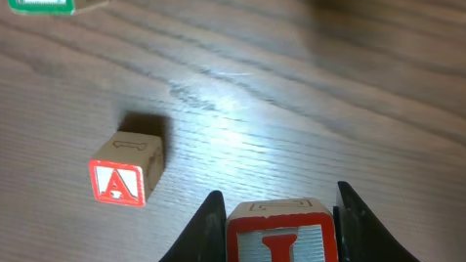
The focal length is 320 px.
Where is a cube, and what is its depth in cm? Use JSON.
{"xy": [280, 236], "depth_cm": 8.1}
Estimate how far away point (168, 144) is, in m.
0.197
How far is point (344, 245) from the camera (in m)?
0.080
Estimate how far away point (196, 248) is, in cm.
6.3
